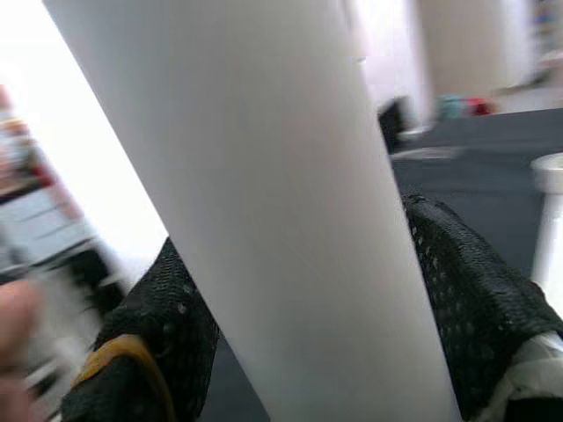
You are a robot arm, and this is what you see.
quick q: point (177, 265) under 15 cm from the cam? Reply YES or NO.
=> YES
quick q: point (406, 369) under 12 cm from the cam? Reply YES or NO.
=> YES
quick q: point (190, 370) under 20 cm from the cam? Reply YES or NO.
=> YES
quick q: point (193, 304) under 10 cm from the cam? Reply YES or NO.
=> YES
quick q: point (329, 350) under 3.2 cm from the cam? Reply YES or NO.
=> NO
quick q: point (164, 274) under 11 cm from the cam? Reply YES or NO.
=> YES
